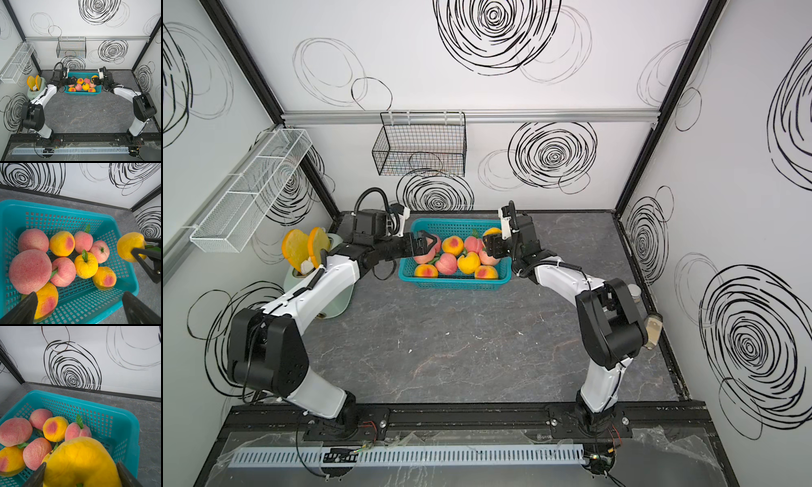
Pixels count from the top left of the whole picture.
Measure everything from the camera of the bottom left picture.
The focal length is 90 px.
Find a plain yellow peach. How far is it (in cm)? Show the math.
Location: (81, 459)
Edge pixels: (46, 461), (114, 461)
Span in the image = 114 - 46 = 68 px
Actual span: about 6.2 cm
Distance from the camera = focal length * actual span / span in the image = 90 * 6.2 / 68 = 8.2 cm
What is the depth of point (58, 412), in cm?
31.8
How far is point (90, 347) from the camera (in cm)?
32.5
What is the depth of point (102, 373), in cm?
37.4
